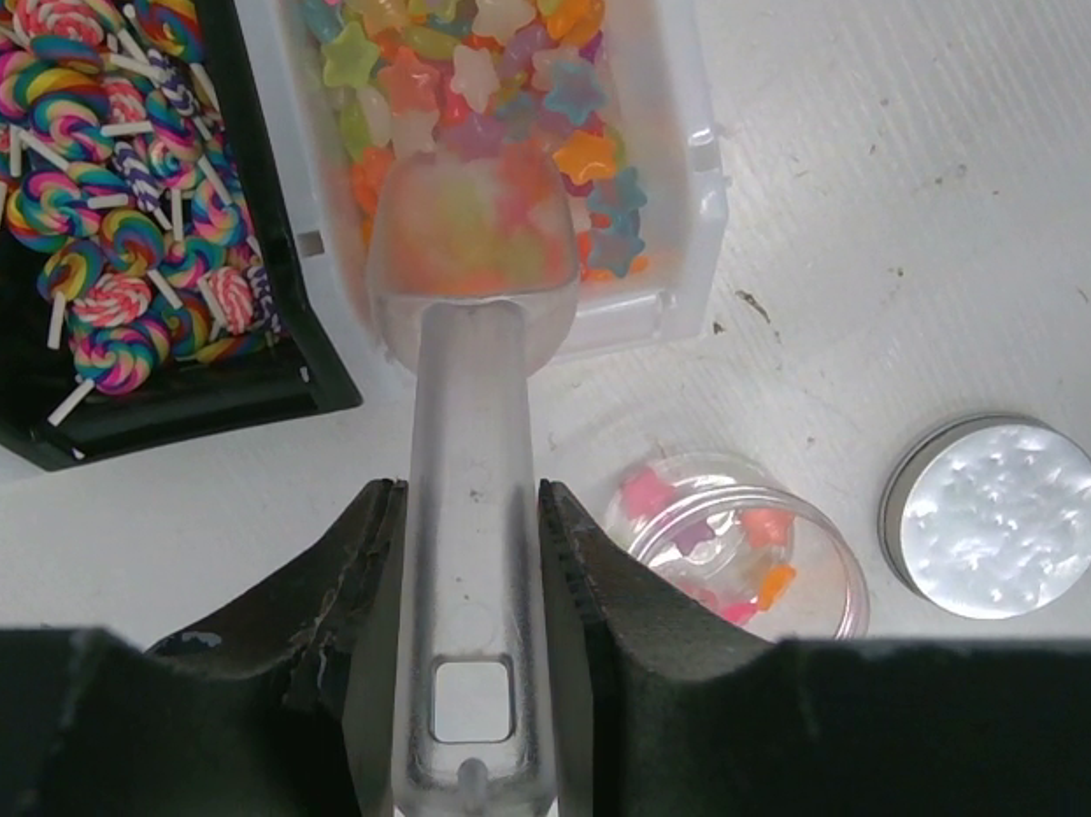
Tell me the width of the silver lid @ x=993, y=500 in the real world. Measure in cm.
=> Best guess: 8.7 cm.
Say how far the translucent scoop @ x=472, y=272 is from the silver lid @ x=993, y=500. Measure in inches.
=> I get 9.8 in.
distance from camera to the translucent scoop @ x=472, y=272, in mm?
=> Close to 173 mm.
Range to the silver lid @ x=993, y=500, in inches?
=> Somewhere near 11.8 in.
